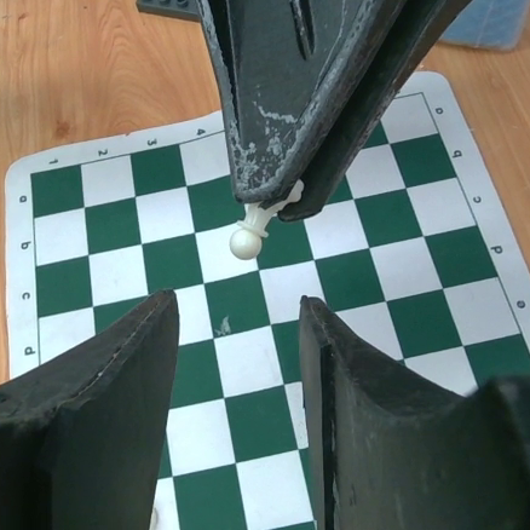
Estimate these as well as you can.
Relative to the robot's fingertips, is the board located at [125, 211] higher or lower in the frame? Higher
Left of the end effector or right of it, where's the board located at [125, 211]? Left
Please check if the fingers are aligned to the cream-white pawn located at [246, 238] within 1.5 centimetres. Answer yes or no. No
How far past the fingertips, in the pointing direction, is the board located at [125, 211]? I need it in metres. 0.168 metres
